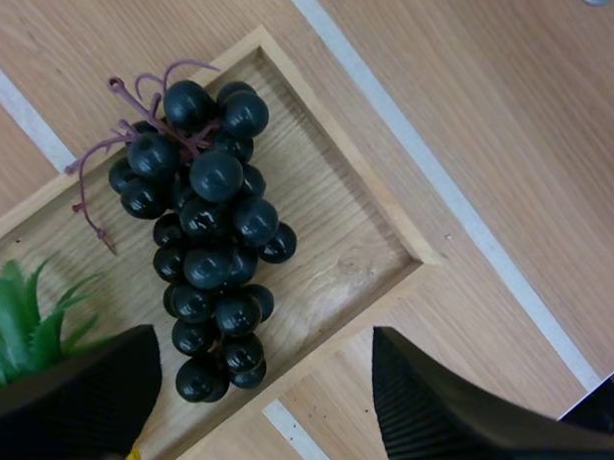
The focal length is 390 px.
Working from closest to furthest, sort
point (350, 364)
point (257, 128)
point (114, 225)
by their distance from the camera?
point (257, 128)
point (114, 225)
point (350, 364)

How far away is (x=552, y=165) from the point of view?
0.24 meters

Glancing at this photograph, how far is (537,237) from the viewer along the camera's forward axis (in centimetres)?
24.0

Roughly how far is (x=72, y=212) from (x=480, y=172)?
0.24 meters

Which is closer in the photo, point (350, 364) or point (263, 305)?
point (263, 305)

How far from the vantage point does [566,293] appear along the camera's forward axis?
243 mm

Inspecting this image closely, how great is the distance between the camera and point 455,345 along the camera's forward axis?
0.779ft

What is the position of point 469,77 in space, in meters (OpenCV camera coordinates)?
(0.099, -0.093, 0.234)

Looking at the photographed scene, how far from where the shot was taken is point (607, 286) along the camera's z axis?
0.24 m

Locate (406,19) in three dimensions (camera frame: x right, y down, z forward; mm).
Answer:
(59, -126, 229)

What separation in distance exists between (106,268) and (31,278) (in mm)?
42

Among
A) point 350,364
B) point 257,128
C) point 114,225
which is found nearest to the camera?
point 257,128

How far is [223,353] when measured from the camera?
0.603 ft

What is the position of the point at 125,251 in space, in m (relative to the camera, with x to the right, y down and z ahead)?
(-0.100, 0.012, 0.212)

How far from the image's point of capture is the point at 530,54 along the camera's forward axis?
0.776 feet

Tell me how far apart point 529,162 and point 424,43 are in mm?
98

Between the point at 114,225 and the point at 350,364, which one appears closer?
the point at 114,225

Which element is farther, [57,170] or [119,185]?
[57,170]

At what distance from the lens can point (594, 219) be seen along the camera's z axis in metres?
0.24

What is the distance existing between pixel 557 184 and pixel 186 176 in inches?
8.78

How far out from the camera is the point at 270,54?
0.654 feet

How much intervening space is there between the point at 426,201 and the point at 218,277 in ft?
0.44

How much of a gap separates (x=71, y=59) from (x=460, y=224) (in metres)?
0.24
